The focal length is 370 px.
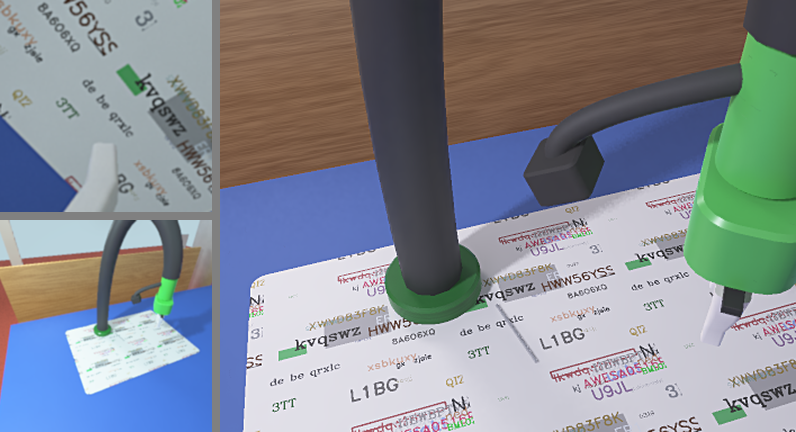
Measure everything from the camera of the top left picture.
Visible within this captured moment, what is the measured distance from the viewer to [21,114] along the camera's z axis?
0.868 ft

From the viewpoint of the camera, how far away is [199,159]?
291mm

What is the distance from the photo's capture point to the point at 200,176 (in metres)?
0.300

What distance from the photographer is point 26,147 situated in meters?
0.284

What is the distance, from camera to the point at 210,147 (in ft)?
0.935

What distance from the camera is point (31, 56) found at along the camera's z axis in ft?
0.787

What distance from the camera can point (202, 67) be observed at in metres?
0.248

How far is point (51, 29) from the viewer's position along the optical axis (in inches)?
9.04
